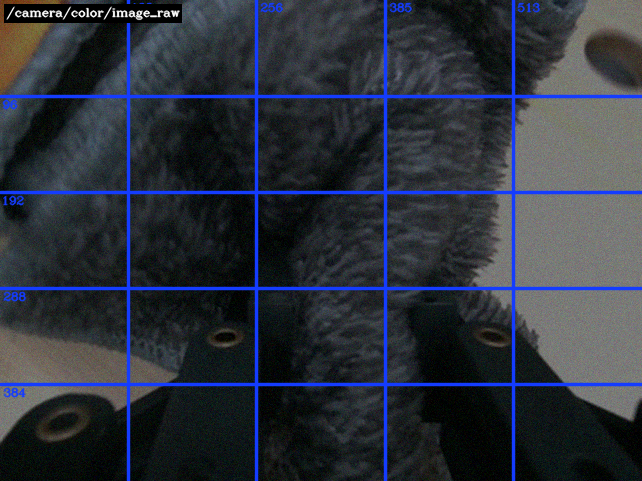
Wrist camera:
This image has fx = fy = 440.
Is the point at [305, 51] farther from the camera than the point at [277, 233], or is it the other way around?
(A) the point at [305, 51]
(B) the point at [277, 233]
B

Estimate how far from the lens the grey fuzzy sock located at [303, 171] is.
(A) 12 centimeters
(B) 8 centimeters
B

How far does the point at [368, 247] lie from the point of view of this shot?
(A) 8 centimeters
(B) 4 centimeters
A

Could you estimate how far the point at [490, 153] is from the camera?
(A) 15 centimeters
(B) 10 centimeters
B

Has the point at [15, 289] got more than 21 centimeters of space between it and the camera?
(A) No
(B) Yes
A

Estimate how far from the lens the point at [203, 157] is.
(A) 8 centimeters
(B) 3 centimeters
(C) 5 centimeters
A

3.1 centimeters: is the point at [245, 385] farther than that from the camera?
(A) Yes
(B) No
A

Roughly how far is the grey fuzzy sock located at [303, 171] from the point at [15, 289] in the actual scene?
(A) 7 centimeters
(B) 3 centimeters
A

